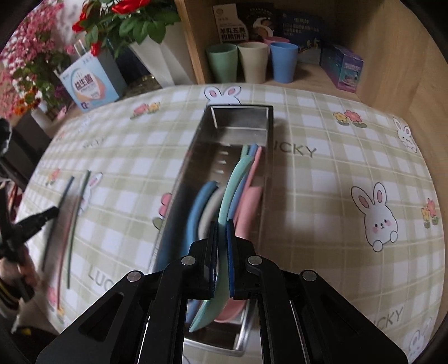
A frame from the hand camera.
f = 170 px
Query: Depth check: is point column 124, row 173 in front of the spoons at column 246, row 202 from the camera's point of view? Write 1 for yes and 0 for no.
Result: 0
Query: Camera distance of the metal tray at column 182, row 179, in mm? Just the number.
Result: 176
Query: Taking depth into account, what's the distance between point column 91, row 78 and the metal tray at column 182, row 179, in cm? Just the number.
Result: 60.9
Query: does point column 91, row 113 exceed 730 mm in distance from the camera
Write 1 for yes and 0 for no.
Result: 0
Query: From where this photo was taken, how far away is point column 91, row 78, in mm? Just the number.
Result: 398
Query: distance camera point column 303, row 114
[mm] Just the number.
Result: 261
